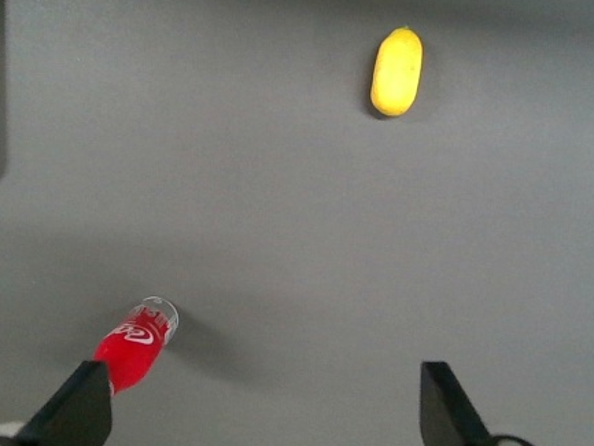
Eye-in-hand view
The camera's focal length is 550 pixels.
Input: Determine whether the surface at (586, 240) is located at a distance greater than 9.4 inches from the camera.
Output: Yes
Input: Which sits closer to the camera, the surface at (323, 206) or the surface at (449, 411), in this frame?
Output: The surface at (449, 411)
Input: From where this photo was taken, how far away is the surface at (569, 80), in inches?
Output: 21.7 inches
